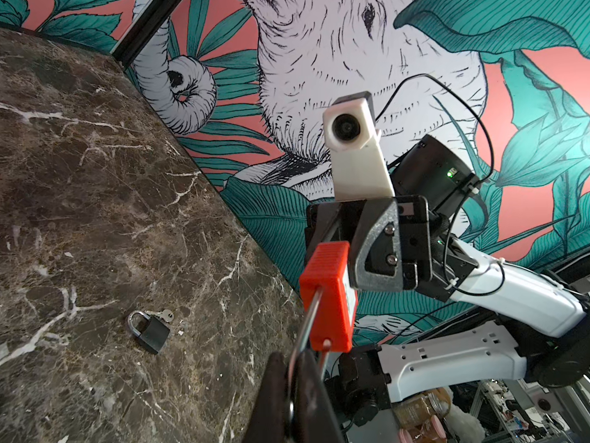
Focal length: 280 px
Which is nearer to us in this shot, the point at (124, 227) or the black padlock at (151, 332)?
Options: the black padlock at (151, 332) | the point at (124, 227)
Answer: the black padlock at (151, 332)
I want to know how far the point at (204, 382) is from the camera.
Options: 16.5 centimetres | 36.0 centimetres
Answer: 36.0 centimetres
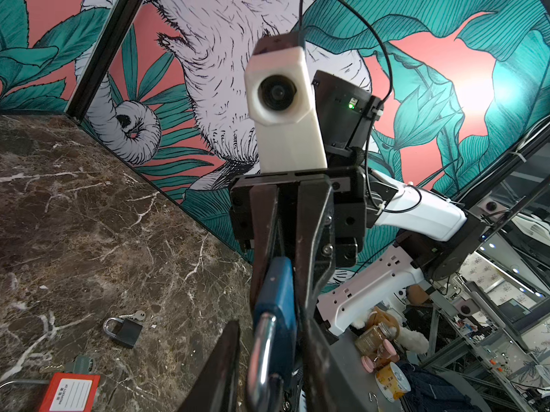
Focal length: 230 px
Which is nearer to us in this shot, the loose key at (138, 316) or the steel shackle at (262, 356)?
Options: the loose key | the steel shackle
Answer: the steel shackle
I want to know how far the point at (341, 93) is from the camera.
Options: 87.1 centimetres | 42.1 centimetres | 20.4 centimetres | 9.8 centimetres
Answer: 20.4 centimetres
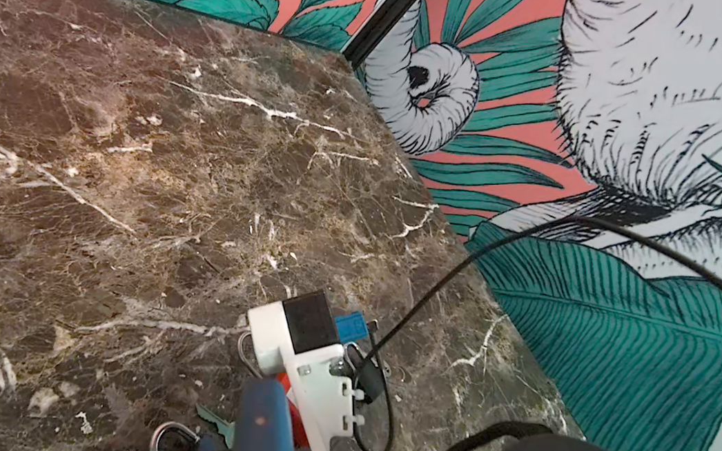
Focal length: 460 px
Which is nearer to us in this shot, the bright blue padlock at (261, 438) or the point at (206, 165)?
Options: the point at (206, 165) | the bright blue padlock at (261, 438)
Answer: the bright blue padlock at (261, 438)
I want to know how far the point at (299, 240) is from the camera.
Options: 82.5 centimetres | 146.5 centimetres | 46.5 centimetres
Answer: 46.5 centimetres
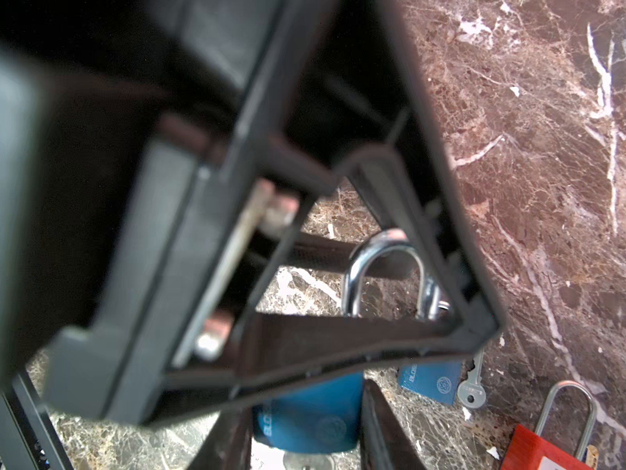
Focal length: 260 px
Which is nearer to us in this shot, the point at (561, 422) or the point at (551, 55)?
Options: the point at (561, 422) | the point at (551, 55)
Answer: the point at (561, 422)
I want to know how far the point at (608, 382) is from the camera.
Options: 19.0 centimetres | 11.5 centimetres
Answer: 19.0 centimetres
